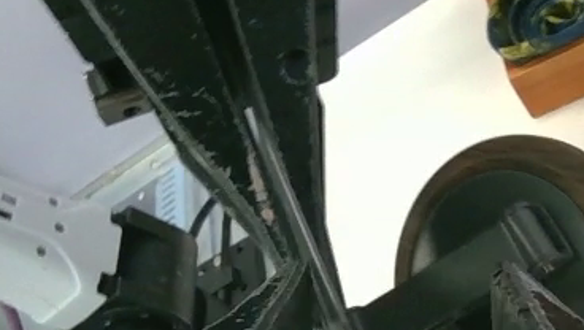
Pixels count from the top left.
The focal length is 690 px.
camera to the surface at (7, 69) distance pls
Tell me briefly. Somewhere near 0.711 metres.
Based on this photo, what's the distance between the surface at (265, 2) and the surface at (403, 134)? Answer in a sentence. It comes to 0.405 metres.
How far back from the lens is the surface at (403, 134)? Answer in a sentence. It's roughly 0.556 metres from the lens.
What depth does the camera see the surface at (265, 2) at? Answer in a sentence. That's 0.163 metres.
